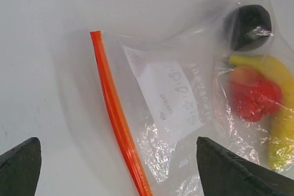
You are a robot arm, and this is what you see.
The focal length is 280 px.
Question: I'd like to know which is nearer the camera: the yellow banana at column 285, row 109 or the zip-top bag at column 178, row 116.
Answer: The zip-top bag

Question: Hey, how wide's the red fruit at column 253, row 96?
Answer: 0.069 meters

